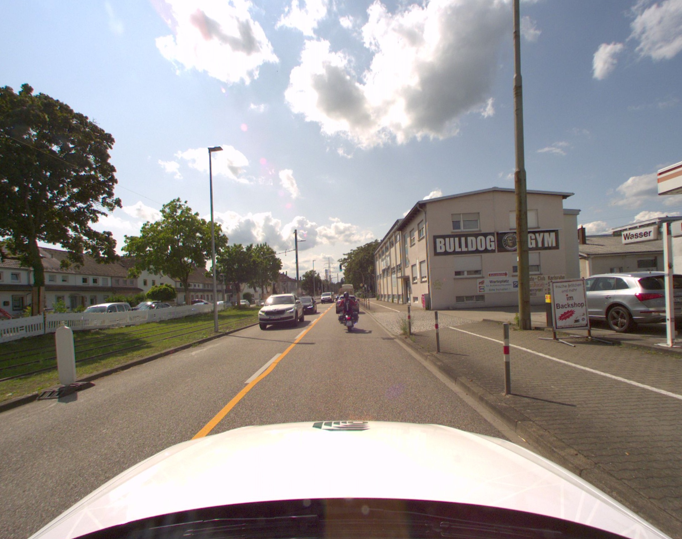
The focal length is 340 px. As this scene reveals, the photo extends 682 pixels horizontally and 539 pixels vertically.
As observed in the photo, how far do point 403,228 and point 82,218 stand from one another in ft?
81.0

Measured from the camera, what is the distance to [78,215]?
61.9 ft

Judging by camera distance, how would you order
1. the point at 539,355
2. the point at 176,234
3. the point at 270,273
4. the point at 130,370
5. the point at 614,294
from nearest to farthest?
1. the point at 539,355
2. the point at 130,370
3. the point at 614,294
4. the point at 176,234
5. the point at 270,273

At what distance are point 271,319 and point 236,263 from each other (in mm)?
32409

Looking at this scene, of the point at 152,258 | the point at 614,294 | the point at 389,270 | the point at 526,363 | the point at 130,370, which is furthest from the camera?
the point at 389,270

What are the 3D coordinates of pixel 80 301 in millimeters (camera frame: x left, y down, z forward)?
(32737, 3984, 41788)

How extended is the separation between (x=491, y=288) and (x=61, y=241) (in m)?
26.5

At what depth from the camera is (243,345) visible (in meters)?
10.9

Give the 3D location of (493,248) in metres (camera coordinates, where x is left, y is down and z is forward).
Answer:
(-10.47, -1.36, 23.63)

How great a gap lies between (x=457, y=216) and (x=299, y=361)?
1950cm

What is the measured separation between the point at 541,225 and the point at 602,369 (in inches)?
833

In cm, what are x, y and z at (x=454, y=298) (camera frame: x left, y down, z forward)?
(-786, 202, 2353)

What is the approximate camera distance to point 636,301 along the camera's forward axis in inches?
355

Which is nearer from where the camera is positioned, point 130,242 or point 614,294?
point 614,294

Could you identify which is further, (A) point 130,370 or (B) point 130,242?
(B) point 130,242

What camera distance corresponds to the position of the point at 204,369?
7.19 m

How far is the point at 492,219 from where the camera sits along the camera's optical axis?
23.9 meters

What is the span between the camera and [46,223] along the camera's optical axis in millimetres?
17852

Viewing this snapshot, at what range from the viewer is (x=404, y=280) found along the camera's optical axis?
3355 centimetres

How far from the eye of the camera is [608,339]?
779 cm

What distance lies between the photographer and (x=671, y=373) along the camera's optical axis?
504cm

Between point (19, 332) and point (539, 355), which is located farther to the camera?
point (19, 332)

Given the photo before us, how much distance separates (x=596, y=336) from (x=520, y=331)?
2243 millimetres
